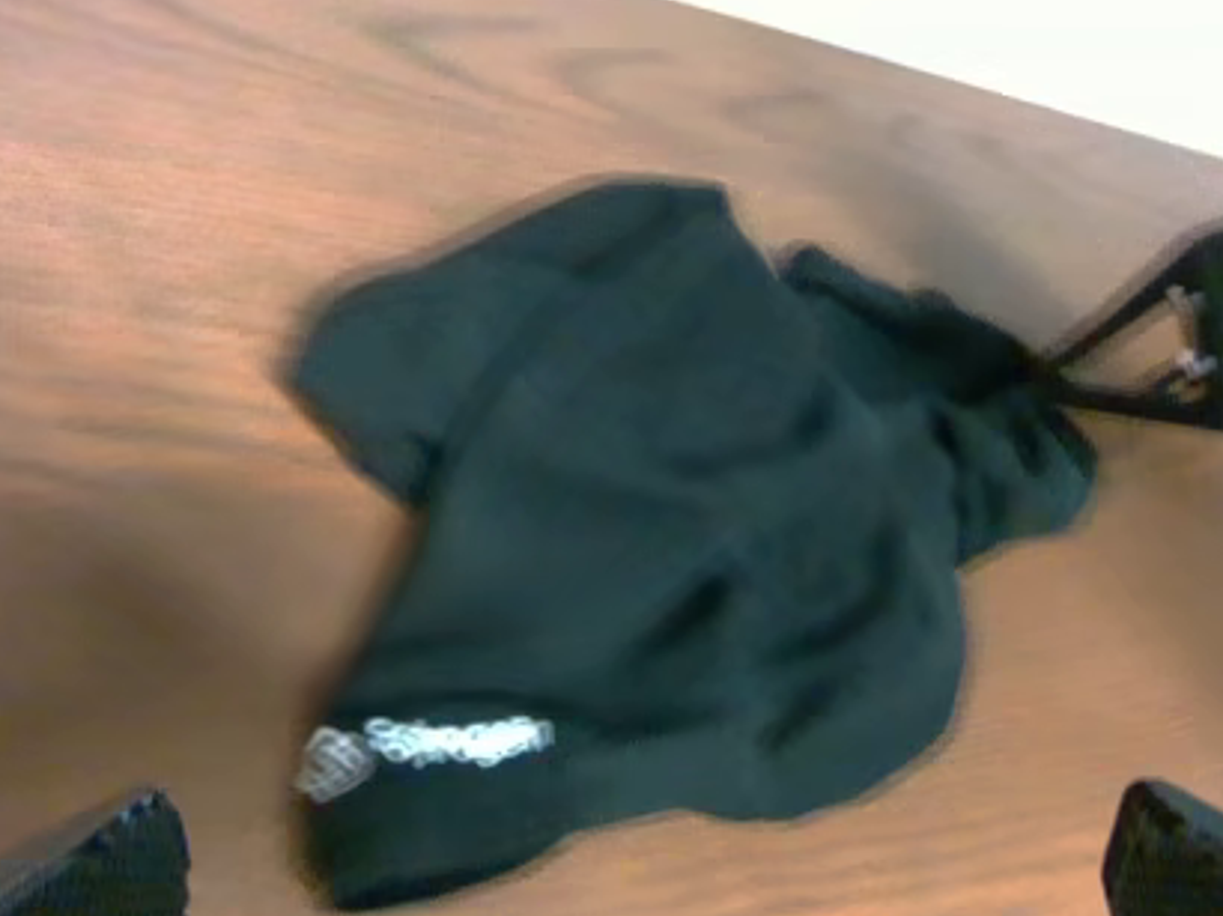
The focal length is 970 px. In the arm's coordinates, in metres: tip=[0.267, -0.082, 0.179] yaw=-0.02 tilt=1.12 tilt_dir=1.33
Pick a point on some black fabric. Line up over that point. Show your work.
Black fabric: pixel (711, 449)
Going straight down, the gripper lands: below the picture
Gap right in the picture ≈ 0.092 m
Gap up in the picture ≈ 0.171 m
Picture right, in the arm's axes = (cos(yaw), sin(yaw)) = (cos(-0.02), sin(-0.02)) = (1.000, -0.020)
Picture up, in the arm's axes = (-sin(yaw), cos(yaw)) = (0.020, 1.000)
Move = gap right · picture right + gap up · picture up = 0.092 · (1.000, -0.020) + 0.171 · (0.020, 1.000) = (0.095, 0.169) m
New position = tip + move = (0.267, -0.082) + (0.095, 0.169) = (0.362, 0.087) m
Distance to move = √(0.095² + 0.169²) = 0.194 m
Lined up to begin with (within 0.02 m)? 0.194 ≥ 0.02, so no
